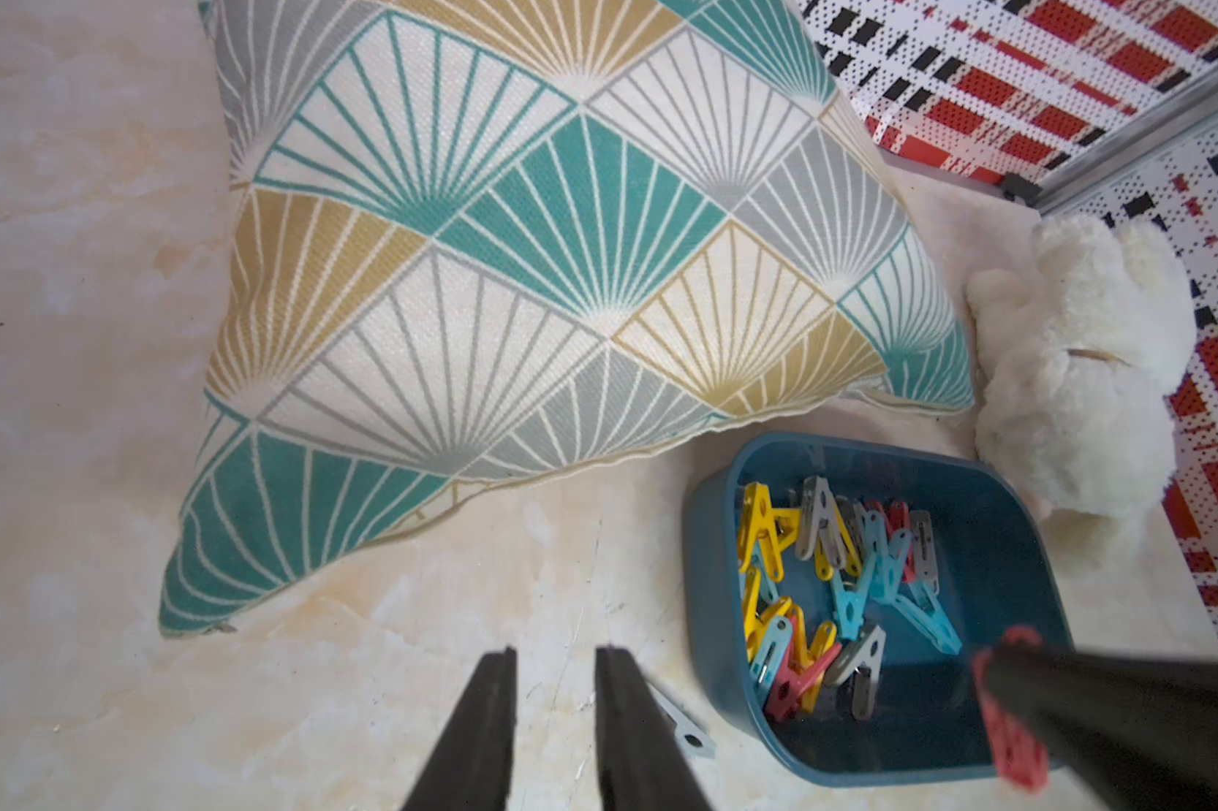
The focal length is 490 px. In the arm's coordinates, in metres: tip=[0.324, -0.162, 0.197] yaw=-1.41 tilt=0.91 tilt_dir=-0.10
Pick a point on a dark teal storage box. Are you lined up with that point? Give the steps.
Dark teal storage box: at (717, 648)
Going straight down, the gripper lands at: (439, 640)
Offset right in the picture: about 0.140 m
Offset up in the picture: about -0.003 m
Picture right, in the arm's axes = (cos(yaw), sin(yaw)) = (cos(-1.41), sin(-1.41)) = (0.160, -0.987)
Picture up, in the arm's axes = (-sin(yaw), cos(yaw)) = (0.987, 0.160)
Move = offset right * picture right + offset up * picture up = 0.140 * (0.160, -0.987) + (-0.003) * (0.987, 0.160) = (0.019, -0.139) m
Target = tip + move = (0.324, -0.162) + (0.019, -0.139) = (0.343, -0.301) m
Distance to move = sqrt(0.019^2 + (-0.139)^2) = 0.140 m
Lined up (within 0.02 m)? 0.140 >= 0.02, so no
